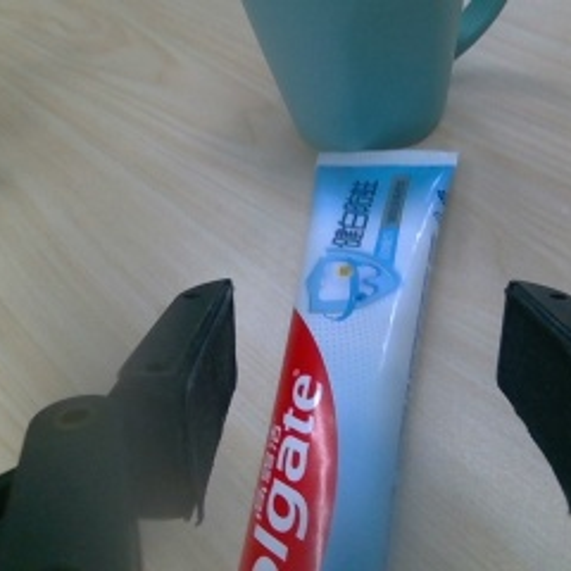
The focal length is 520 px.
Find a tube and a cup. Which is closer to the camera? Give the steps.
Tube: at (350, 384), depth ≈ 14.8 cm
Cup: at (360, 63), depth ≈ 17.9 cm
Depths: 14.8 < 17.9
Closer: tube
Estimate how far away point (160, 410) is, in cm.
6.8
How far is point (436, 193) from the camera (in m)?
0.19
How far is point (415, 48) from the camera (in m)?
0.18
